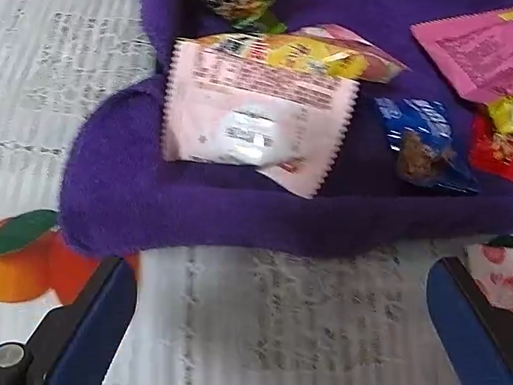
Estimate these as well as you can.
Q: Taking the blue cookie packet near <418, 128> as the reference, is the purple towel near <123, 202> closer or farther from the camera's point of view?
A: closer
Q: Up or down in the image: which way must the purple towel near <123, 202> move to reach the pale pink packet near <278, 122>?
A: up
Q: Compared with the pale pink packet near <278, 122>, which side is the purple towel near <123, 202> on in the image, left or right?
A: left
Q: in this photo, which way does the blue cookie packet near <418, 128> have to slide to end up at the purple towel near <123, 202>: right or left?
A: left
